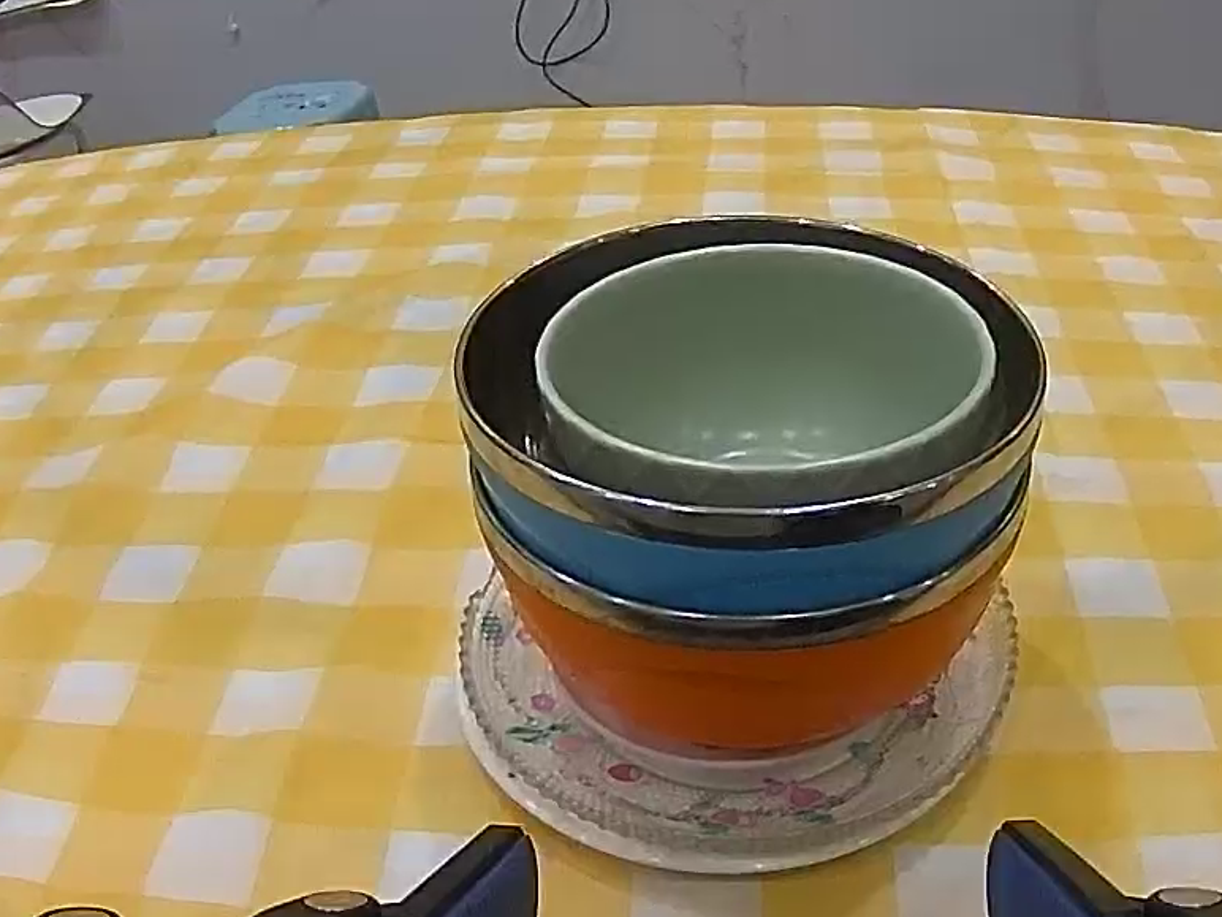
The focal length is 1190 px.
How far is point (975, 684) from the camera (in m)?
0.303
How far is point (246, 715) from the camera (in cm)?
31.1
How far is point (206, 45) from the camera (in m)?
1.636
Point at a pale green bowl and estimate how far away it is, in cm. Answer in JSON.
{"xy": [768, 377], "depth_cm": 27.8}
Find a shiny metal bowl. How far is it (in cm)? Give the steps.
Location: (504, 428)
Endpoints: (455, 380), (1043, 380)
Size in pixels = 1043 − 455 = 588 px
Actual size ≈ 12.1 cm
Distance from the camera = focal length × actual size ÷ size in pixels = 1190 × 12.1 ÷ 588 = 24.5 cm
